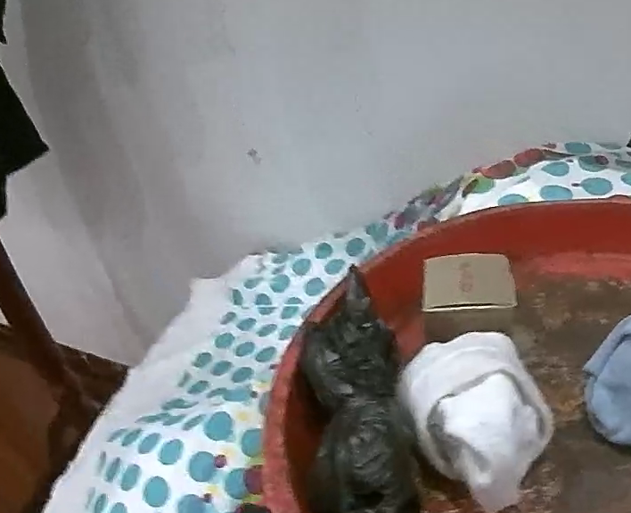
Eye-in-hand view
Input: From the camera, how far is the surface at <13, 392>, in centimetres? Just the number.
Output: 150.8
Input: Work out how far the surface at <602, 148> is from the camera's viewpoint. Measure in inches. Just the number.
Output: 16.8
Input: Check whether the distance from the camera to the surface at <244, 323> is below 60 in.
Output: Yes.
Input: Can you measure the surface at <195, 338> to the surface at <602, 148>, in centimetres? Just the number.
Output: 47.0
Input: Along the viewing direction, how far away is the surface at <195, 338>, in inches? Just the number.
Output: 24.5
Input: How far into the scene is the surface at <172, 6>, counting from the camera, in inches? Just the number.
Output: 25.3
